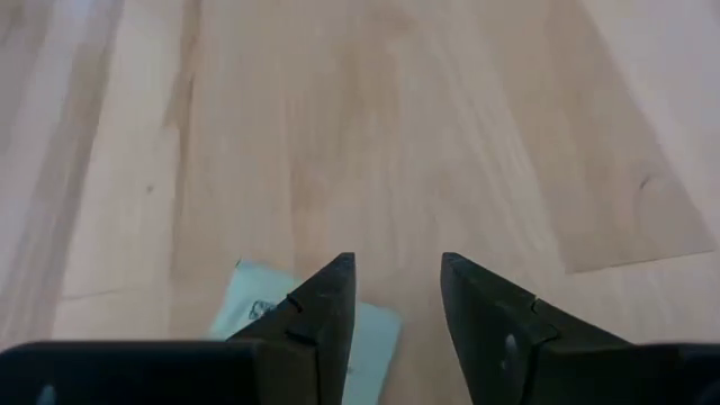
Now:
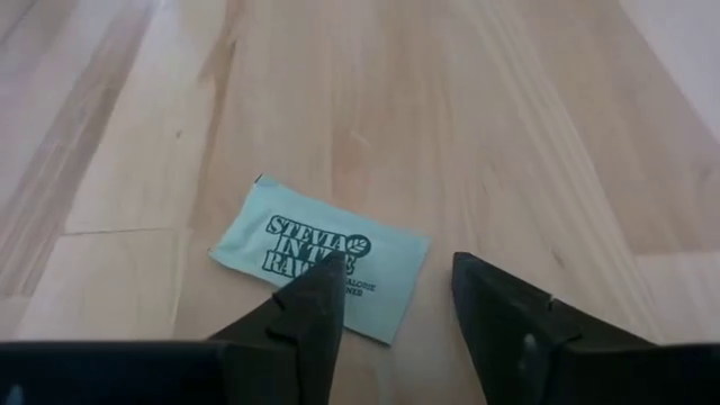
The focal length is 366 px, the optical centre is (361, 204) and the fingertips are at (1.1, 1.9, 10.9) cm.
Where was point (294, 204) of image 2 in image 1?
[268, 282]
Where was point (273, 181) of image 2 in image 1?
[252, 263]
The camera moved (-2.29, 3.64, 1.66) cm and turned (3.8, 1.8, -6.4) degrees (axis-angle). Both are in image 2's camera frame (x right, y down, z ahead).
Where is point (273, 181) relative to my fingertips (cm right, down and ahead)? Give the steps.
Same point in image 1: (252, 263)
Lens distortion: small
Corrected for the turn = (252, 263) rotated by (-3.8, -1.8, 6.4) degrees = (231, 275)
Disparity in y = 275 − 181 = 94 px
Pixels from centre = 275 − 204 = 71 px
Depth = (focal length × move down − pixels from centre × move ahead) ÷ disparity = (366 × 3.64 − 71 × 1.66) ÷ 94 = (1332.24 − 117.86) ÷ 94 = 1214.38 ÷ 94 = 12.9 cm
Right of the camera = (x − centre x) × depth ÷ focal length = (273 − 361) × 12.9 ÷ 366 = -3.1 cm
Down from the camera = (y − centre y) × depth ÷ focal length = (181 − 204) × 12.9 ÷ 366 = -0.8 cm
Offset = (right, down, depth) − fingertips = (-3.1, -0.8, 12.9) − (1.1, 1.9, 10.9) = (-4.2, -2.7, 2.0) cm
Would the fingertips close on that exact spot? no
